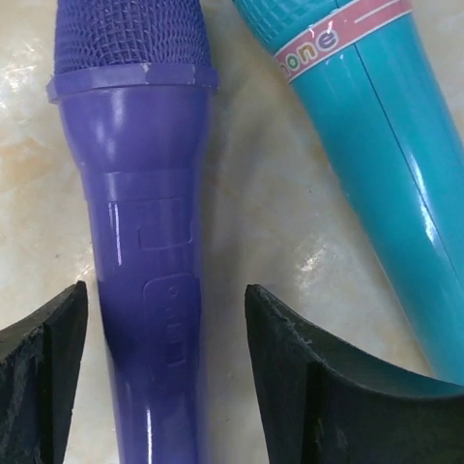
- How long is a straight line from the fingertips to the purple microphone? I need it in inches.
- Roughly 2.9 in.
